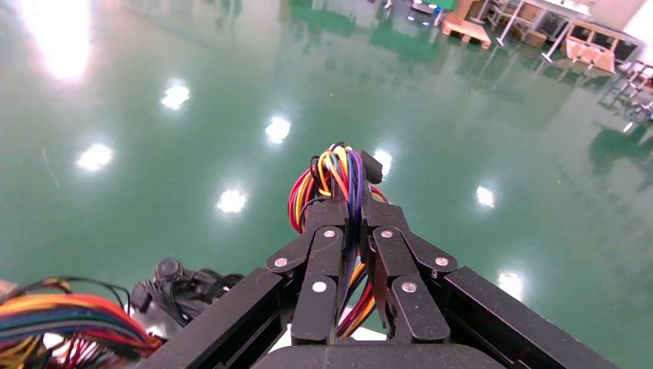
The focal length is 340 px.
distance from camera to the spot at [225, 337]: 78 mm
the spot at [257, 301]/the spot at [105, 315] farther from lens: the spot at [105, 315]
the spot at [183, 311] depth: 295 mm
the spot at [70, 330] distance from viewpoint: 217 mm
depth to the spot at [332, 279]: 94 mm
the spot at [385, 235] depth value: 115 mm
